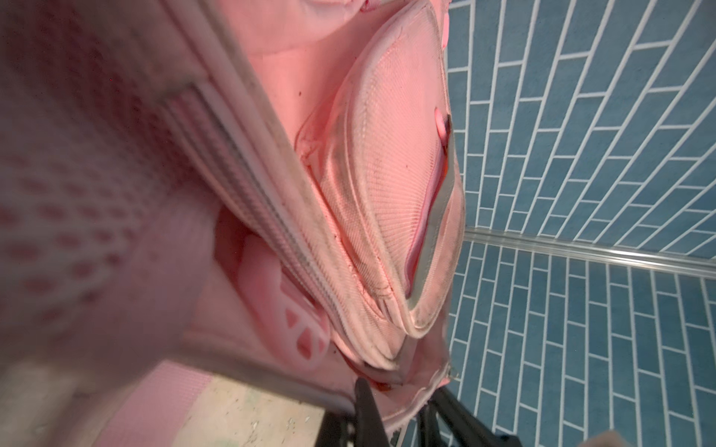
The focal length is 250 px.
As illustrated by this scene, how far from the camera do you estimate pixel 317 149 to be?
10.2 centimetres

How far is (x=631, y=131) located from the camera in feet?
1.408

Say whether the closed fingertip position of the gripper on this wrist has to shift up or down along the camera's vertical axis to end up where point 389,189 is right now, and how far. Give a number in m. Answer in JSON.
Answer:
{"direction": "up", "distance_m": 0.076}

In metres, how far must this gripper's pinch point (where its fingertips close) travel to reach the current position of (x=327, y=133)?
0.094

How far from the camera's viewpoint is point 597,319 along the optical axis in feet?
2.056

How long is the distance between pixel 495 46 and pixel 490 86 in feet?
0.207

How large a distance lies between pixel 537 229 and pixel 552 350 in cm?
30.5

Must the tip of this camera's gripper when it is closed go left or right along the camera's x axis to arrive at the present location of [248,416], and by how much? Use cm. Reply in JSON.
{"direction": "left", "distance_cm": 6.6}

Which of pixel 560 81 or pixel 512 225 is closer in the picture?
pixel 560 81

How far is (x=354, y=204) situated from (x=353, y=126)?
29 mm

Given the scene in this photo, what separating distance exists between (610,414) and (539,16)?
0.740 metres

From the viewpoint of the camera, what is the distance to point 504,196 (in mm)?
667

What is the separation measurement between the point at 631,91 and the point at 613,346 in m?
0.529

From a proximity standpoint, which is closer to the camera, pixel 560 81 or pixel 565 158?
pixel 560 81

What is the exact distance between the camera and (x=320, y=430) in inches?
2.74

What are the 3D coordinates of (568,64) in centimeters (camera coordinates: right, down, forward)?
(34.3, -26.1, 39.1)

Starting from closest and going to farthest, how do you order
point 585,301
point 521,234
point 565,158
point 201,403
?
1. point 201,403
2. point 565,158
3. point 585,301
4. point 521,234

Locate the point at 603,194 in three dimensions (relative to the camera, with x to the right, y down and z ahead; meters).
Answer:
(0.561, -0.100, 0.549)

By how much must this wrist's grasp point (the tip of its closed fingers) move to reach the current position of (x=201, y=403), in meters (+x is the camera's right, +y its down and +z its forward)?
(-0.078, 0.029, 0.040)

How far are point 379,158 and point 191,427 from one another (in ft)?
0.523

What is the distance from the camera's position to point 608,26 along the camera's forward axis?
1.125 ft

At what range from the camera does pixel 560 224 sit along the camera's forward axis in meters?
0.670

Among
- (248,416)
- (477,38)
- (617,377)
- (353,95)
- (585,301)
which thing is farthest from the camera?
(585,301)

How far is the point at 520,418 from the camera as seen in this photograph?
0.589 metres

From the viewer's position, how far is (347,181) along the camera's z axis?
10.0 cm

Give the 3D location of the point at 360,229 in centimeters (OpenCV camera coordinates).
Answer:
(0.5, -0.5, 10.7)

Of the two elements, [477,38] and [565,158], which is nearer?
[477,38]
